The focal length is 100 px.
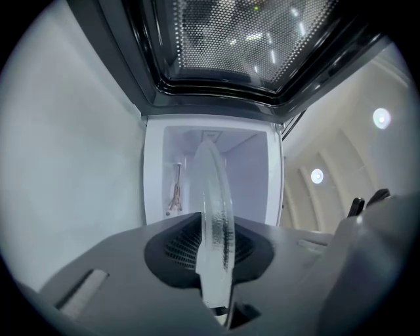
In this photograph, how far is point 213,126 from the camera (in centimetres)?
14.6

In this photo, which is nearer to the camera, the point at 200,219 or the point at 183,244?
the point at 183,244

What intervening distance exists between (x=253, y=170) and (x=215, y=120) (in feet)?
0.42

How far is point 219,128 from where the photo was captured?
5.93 inches

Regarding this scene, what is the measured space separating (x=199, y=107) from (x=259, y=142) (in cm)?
12.7

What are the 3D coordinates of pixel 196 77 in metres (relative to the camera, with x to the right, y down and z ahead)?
(-0.012, -0.098, 0.085)

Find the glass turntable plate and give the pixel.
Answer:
[213, 217]

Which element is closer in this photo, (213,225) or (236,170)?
(213,225)

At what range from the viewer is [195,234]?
3.67 inches

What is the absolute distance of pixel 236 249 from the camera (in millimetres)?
73

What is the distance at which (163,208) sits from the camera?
5.58 inches

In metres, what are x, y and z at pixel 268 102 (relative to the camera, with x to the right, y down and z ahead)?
(0.077, -0.082, 0.101)

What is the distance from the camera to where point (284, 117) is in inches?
4.64

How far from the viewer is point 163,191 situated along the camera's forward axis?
5.62 inches

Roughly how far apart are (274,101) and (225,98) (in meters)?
0.07

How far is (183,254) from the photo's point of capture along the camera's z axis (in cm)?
7.2

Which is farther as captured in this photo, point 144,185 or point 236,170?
point 236,170

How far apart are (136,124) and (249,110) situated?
17.2 centimetres
